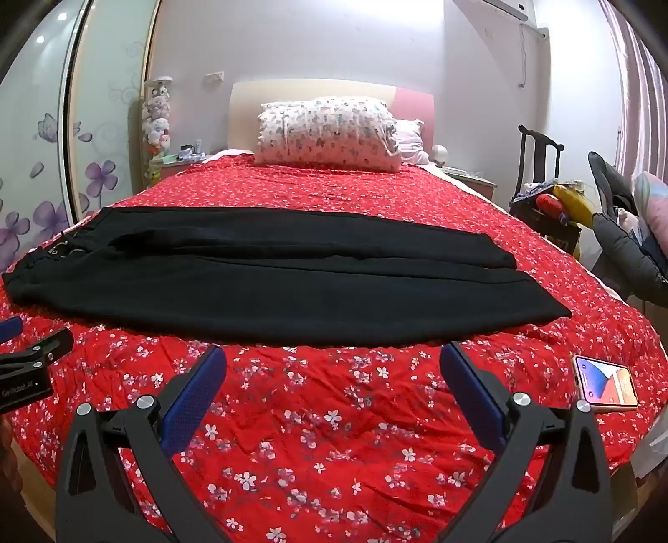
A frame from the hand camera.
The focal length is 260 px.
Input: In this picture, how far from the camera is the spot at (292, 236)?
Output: 397 millimetres
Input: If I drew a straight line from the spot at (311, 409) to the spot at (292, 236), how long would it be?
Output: 290 millimetres
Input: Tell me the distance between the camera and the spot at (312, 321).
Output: 232 millimetres
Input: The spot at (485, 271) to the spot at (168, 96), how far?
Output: 2438 millimetres
